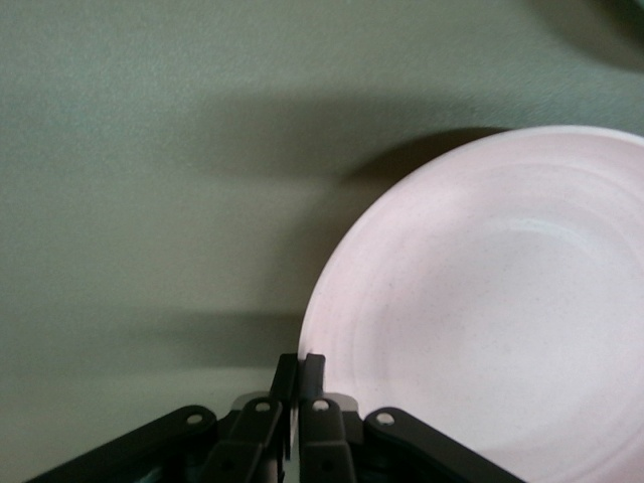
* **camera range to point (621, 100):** 156 millimeters.
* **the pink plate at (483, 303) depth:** 171 millimeters.
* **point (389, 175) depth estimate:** 157 millimeters.
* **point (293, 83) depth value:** 141 millimeters.
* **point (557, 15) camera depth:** 144 millimeters.
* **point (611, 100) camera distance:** 155 millimeters.
